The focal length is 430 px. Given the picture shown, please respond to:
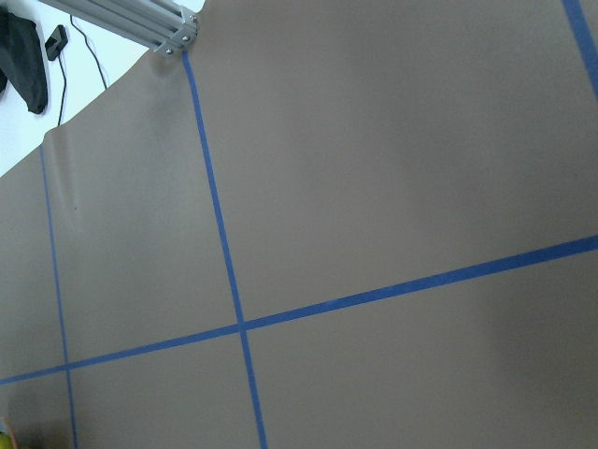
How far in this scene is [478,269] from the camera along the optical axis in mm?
363

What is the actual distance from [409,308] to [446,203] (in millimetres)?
100

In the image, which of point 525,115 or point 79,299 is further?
point 79,299

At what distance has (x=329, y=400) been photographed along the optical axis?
1.438ft

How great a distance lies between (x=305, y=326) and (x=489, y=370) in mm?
182

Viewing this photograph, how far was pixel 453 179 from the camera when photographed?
0.38 meters

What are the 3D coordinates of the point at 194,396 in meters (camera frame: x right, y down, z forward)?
(-0.133, 0.220, 0.547)

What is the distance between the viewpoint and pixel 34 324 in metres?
0.79

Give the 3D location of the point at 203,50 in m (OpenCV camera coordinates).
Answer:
(-0.124, -0.221, 0.554)

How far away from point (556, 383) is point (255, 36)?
0.46 meters

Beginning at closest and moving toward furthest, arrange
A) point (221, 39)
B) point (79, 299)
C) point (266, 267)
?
point (266, 267) → point (221, 39) → point (79, 299)

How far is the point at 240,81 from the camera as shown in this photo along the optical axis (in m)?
0.52

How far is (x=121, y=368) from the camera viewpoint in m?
0.64

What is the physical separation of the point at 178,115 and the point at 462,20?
1.204ft

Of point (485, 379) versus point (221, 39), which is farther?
point (221, 39)

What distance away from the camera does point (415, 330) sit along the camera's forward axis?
39.2cm

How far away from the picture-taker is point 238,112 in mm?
519

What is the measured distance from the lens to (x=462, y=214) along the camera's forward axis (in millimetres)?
372

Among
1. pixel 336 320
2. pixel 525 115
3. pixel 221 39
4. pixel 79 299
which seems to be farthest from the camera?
pixel 79 299

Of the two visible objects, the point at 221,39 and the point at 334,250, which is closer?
the point at 334,250

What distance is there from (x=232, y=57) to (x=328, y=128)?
172 millimetres

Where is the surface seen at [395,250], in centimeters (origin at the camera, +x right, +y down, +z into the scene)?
(9.0, 2.6, 40.5)

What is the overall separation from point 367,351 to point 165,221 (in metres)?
0.33
